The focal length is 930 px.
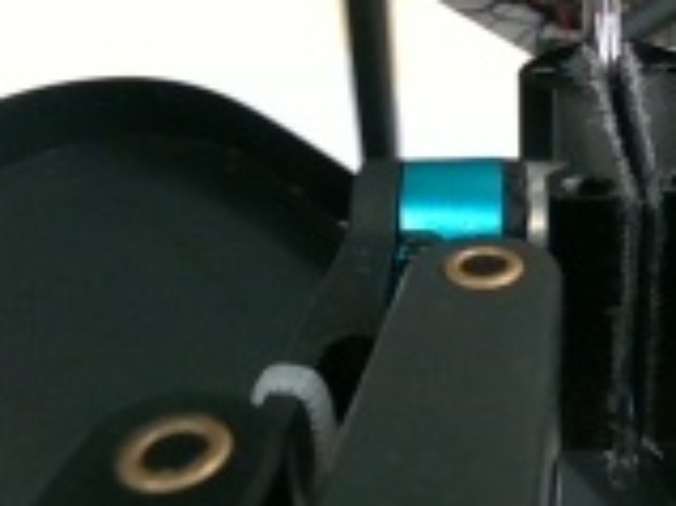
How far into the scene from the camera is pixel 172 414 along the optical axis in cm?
6.6

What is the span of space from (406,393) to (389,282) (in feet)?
0.08

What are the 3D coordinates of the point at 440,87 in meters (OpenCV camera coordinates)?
(0.044, -0.071, 0.394)

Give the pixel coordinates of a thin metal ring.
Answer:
[605,6]

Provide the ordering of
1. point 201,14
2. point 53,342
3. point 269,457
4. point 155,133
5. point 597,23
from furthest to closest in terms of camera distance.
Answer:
point 201,14 > point 155,133 > point 53,342 > point 597,23 > point 269,457

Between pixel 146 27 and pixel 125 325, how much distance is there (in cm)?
16.6

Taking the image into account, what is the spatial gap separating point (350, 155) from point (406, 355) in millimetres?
300

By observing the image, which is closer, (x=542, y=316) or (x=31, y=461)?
(x=542, y=316)

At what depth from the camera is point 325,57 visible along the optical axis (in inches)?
15.95

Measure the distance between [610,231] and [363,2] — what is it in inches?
5.84

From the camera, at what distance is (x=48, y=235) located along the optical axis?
345mm

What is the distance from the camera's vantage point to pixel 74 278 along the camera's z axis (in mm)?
332

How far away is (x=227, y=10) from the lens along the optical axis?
0.43 meters

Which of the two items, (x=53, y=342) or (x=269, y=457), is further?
(x=53, y=342)

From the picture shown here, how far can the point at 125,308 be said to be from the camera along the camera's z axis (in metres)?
0.32

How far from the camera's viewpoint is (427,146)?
371 millimetres

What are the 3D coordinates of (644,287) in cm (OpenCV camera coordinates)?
(3.0, 0.3, 8.7)

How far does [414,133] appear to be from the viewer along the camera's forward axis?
376 mm
